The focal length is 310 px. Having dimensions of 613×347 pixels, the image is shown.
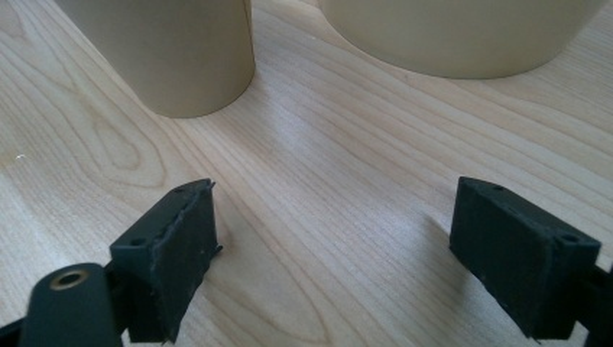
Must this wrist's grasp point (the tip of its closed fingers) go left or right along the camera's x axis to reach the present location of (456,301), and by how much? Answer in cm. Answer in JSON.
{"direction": "right", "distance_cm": 3.6}

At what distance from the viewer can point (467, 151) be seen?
4.64 inches

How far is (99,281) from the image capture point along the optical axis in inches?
2.17

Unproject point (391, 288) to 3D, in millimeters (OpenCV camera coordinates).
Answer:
(26, 34, 94)

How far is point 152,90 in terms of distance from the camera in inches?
4.41

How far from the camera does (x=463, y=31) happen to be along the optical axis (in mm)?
116

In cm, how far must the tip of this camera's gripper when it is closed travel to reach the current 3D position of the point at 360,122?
3.4

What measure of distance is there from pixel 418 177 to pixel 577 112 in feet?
0.25

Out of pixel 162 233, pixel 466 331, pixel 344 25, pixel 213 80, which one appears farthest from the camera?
pixel 344 25

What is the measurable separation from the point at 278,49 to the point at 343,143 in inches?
2.34

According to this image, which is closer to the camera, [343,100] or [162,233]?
[162,233]

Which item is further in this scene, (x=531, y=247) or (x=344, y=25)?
(x=344, y=25)

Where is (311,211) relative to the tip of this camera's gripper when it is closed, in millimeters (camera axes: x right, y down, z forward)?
(-7, 4, -6)

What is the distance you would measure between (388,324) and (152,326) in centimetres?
6.2

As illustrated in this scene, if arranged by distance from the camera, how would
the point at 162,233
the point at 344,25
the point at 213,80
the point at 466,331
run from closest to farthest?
1. the point at 162,233
2. the point at 466,331
3. the point at 213,80
4. the point at 344,25

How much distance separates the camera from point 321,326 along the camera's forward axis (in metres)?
0.09

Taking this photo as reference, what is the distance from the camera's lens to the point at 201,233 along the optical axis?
80 millimetres

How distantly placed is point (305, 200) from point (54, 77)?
125 mm

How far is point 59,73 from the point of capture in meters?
0.14

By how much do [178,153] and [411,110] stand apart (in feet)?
0.31

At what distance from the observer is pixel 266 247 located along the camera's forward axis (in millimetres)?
100

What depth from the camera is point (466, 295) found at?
0.305 ft

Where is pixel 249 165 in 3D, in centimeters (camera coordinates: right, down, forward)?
(-2.0, -0.3, 11.5)

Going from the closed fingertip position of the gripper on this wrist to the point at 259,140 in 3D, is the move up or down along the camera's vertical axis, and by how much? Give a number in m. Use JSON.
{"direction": "up", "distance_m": 0.021}

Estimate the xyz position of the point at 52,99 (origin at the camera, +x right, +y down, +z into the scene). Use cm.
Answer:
(-10.6, -3.2, 13.1)

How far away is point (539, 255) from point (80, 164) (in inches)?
5.57

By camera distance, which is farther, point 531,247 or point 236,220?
point 236,220
